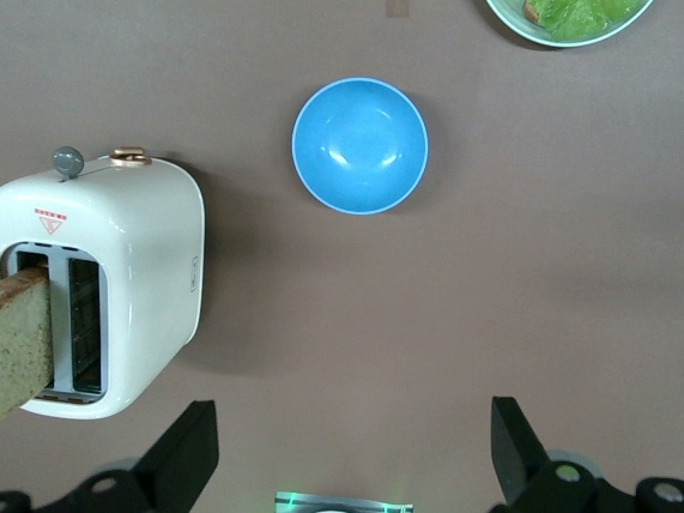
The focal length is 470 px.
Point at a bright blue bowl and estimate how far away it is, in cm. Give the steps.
Location: (359, 139)
Endpoints: (292, 146), (427, 146)
Span in the image = 427 - 292 = 135 px
True span ~ 13.4 cm
Distance = focal length * true span / span in the image = 470 * 13.4 / 135 = 46.7 cm
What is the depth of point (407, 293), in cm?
56.1
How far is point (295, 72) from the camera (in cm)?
49.3
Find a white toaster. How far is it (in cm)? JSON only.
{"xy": [114, 227], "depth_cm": 37.8}
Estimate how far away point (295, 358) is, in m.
0.588
